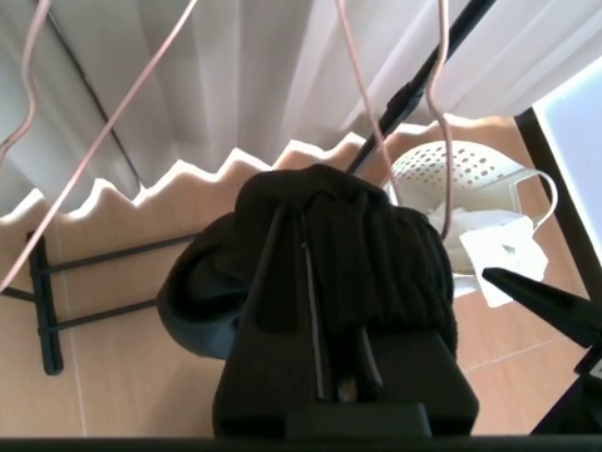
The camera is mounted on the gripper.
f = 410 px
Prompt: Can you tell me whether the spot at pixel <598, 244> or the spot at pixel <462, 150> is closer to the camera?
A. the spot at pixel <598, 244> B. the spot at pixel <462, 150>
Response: B.

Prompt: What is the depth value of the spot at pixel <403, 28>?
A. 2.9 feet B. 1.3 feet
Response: A.

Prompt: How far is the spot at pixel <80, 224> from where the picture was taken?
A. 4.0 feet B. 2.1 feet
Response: A.

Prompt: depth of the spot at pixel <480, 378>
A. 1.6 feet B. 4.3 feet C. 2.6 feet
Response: B.

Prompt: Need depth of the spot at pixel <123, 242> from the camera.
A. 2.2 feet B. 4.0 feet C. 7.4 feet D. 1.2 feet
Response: B.

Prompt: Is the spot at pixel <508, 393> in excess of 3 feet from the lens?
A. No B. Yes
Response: B.

